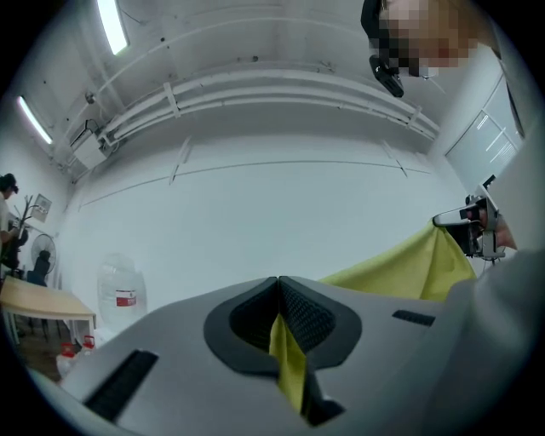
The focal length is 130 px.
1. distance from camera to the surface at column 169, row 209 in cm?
about 84.3 cm
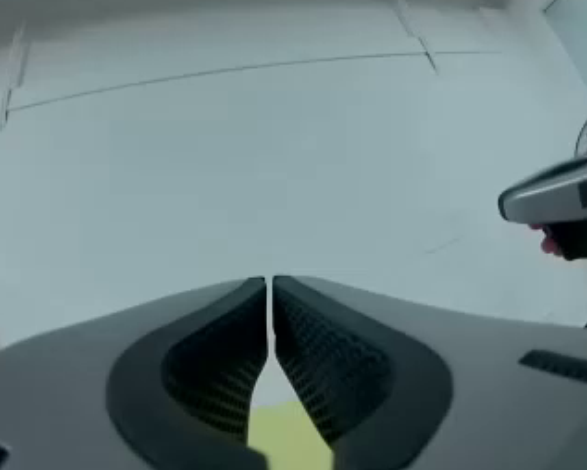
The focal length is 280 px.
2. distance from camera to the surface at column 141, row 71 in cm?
about 106.4 cm
